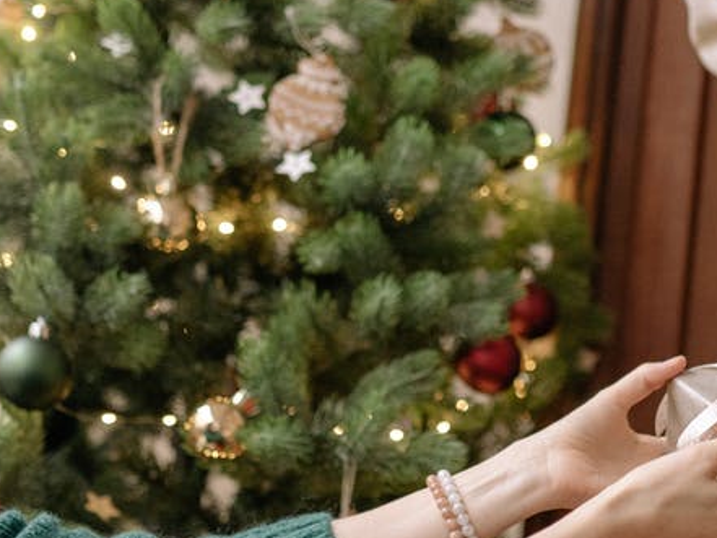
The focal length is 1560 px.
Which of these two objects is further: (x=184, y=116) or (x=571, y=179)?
(x=571, y=179)

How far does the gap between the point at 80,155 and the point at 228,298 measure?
0.89ft

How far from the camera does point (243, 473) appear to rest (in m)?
1.99

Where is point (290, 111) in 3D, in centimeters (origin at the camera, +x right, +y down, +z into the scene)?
(-8, -20, 195)

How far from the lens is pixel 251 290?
210 cm

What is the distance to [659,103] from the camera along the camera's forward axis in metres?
2.50

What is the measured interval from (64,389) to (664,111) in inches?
43.4

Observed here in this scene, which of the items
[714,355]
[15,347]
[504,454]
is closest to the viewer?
[504,454]

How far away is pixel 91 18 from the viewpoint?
6.72ft

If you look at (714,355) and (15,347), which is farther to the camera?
(714,355)

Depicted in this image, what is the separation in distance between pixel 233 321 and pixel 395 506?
2.33ft

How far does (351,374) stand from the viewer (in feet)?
6.63

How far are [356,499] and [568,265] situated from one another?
1.84 ft

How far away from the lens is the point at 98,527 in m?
2.03

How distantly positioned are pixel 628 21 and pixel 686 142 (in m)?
0.24

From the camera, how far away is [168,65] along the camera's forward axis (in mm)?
1982

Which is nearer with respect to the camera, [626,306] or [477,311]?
[477,311]

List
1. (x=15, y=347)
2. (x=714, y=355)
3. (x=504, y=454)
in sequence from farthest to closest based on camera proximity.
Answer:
(x=714, y=355)
(x=15, y=347)
(x=504, y=454)

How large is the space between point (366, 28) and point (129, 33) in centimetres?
30

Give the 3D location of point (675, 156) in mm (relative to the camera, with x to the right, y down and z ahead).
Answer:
(508, -180, 2475)

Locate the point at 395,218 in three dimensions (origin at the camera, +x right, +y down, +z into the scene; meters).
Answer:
(0.05, -0.06, 2.00)

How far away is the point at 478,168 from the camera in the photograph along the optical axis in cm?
197

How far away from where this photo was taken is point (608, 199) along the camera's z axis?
256cm
